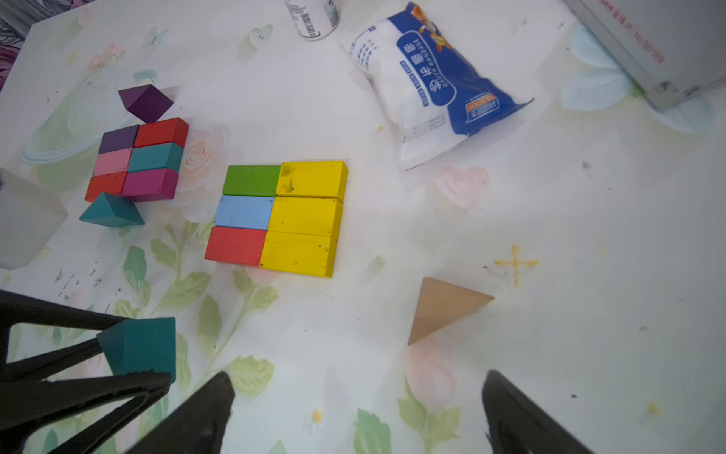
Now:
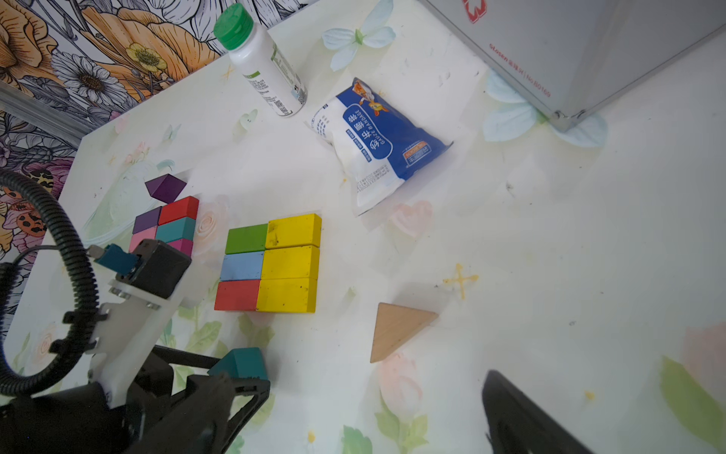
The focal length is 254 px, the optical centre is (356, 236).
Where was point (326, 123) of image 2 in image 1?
[373, 49]
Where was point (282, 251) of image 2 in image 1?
[298, 201]
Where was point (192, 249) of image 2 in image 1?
[177, 184]
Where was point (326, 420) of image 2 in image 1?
[336, 399]
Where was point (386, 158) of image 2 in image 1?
[446, 106]
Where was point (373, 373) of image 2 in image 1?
[398, 354]
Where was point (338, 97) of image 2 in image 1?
[391, 19]
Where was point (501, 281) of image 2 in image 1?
[564, 271]
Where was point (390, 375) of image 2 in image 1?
[420, 358]
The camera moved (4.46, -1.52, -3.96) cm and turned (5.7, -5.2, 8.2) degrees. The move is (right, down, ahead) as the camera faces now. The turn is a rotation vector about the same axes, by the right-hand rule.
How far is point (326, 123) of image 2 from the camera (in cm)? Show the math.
Match in image 1: (373, 49)
Lens distortion: small, but non-square pixels can throw off triangulation
Depth by eye ≈ 25.8 cm
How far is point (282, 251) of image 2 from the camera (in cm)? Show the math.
Match in image 1: (298, 201)
Lens distortion: small
Without the rotation = (298, 201) rotated by (-5.7, 5.2, -8.2) degrees = (320, 234)
Shift in x = 320 - 282 = 38 px
Pixels from centre = 320 - 356 = -36 px
Depth = (focal length * move right - pixels from centre * move ahead) / shift = (254 * 4.46 - (-36) * (-3.96)) / 38 = (1132.84 - 142.56) / 38 = 990.28 / 38 = 26.1 cm
